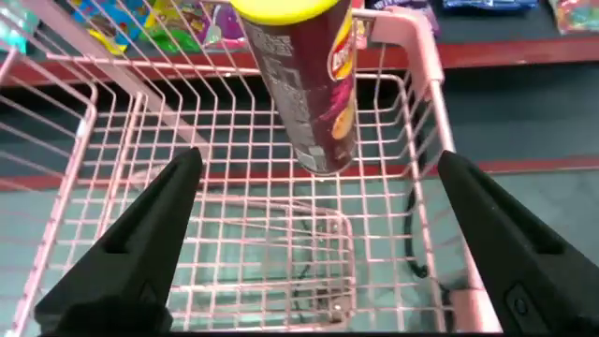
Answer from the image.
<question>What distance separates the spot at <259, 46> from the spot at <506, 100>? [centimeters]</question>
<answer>approx. 101.4 centimetres</answer>
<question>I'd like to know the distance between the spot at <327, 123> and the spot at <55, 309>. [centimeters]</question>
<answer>approx. 19.4 centimetres</answer>
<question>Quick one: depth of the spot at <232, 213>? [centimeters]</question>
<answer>approx. 93.9 centimetres</answer>
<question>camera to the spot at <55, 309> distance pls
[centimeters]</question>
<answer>approx. 6.2 centimetres</answer>
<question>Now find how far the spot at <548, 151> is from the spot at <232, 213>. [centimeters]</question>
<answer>approx. 95.0 centimetres</answer>
